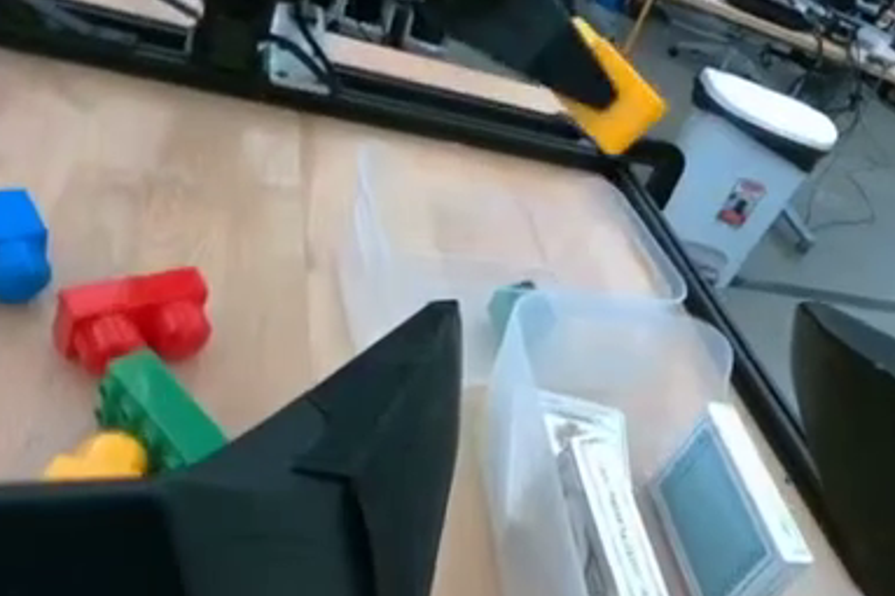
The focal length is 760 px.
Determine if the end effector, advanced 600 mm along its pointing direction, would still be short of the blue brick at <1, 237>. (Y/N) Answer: N
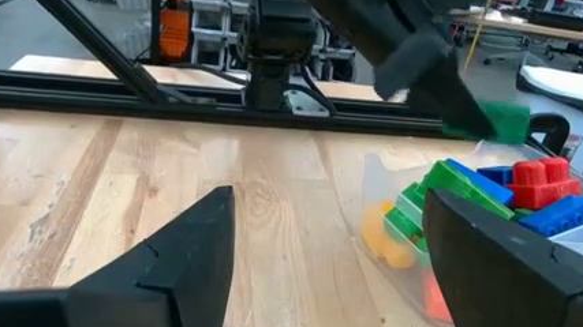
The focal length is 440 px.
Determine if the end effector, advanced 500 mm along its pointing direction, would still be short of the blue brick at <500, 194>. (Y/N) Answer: N
